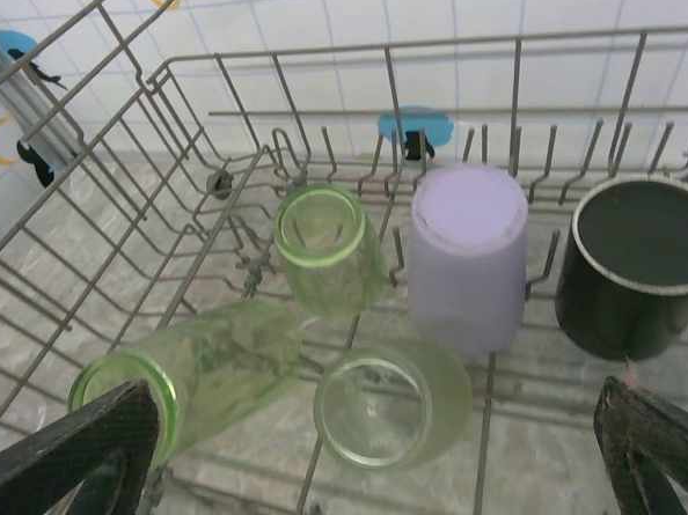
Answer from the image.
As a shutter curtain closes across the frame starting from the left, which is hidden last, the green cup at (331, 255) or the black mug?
the black mug
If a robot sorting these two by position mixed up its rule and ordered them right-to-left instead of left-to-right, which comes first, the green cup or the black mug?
the black mug
